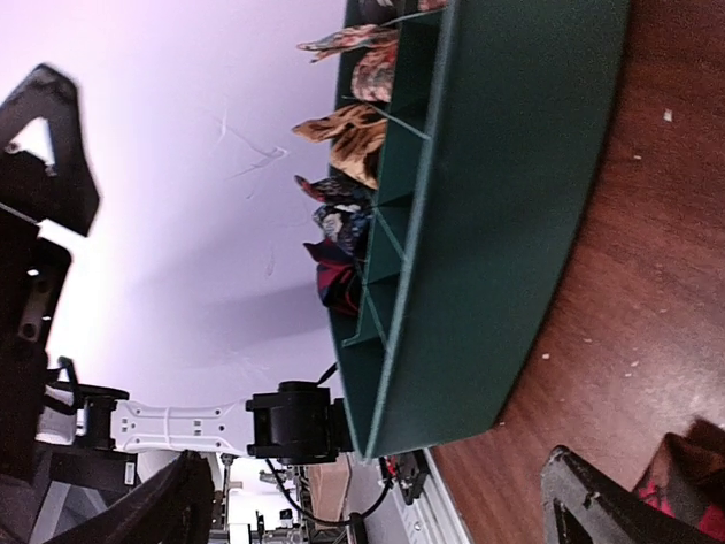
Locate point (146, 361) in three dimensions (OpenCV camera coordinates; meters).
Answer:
(-0.364, 0.151, 0.577)

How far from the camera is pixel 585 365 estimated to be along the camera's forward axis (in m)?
0.15

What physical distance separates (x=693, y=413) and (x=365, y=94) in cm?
25.6

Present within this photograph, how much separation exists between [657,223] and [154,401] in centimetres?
74.0

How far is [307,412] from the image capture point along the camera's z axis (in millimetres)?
373

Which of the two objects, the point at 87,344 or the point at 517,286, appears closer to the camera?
the point at 517,286

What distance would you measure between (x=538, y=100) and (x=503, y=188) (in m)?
0.03

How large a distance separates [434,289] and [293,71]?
0.42 metres

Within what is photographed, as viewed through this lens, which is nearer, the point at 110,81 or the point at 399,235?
the point at 399,235

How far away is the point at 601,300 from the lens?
0.14m

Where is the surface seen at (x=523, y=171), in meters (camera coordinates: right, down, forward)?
(0.057, -0.036, 0.128)

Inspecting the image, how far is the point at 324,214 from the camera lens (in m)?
0.30

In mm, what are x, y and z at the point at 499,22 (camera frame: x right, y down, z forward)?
(41, -76, 97)

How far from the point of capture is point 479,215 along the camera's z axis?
132 mm

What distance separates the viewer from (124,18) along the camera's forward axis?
1.216ft

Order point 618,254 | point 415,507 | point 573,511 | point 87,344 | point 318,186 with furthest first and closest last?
1. point 87,344
2. point 415,507
3. point 318,186
4. point 618,254
5. point 573,511

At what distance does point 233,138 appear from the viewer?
0.47 m

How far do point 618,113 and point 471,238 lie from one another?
0.275 feet

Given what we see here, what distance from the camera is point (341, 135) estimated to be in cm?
29.8

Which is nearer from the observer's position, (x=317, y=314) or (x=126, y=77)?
(x=126, y=77)

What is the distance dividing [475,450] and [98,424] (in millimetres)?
420

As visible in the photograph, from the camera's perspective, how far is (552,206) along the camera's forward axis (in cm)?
14.0

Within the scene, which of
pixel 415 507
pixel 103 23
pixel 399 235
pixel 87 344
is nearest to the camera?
pixel 399 235
